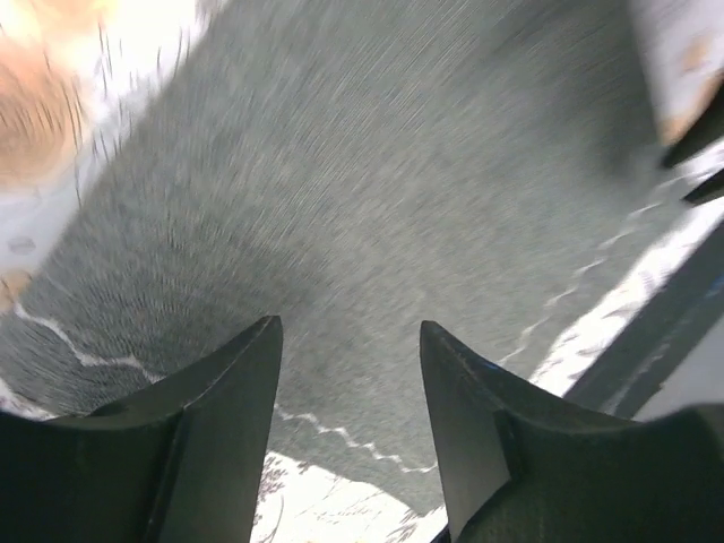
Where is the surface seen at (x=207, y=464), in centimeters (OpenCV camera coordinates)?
(-2.6, 3.3, 7.8)

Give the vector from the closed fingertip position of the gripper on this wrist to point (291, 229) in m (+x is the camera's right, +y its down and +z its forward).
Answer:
(-0.021, -0.035, 0.014)

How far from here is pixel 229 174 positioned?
5.78 inches

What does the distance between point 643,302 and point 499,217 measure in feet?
0.63

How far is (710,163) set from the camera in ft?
0.97

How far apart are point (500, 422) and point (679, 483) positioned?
3.4 cm

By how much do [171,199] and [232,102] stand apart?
37 millimetres

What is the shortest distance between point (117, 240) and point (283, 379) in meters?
0.09

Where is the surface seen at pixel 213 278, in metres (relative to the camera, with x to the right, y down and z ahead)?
(-0.049, 0.001, 0.157)

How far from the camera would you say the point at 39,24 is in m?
0.11

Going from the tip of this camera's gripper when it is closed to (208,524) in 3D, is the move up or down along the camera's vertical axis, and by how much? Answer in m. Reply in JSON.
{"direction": "down", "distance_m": 0.027}

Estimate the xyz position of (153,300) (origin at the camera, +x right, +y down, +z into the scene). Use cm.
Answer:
(-6.9, 0.9, 15.2)

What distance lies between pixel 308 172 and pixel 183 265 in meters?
0.05

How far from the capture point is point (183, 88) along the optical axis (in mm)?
133

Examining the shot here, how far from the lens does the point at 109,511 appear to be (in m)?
0.05

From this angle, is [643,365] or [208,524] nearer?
[208,524]

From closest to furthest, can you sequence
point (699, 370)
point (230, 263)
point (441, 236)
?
point (230, 263)
point (441, 236)
point (699, 370)

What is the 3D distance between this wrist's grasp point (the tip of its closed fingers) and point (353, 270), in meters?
0.04

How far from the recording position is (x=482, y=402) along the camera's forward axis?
0.08m

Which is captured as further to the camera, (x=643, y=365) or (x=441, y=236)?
(x=643, y=365)

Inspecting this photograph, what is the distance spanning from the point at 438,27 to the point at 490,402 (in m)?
0.14

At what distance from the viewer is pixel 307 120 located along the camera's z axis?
152 millimetres

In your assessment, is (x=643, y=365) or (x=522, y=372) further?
(x=643, y=365)

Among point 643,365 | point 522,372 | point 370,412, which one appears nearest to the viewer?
point 370,412

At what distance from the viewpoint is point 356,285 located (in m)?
0.19

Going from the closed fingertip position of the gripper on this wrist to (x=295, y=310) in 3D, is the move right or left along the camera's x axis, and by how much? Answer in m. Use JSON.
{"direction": "left", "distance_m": 0.021}

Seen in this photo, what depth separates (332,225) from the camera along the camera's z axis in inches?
6.73
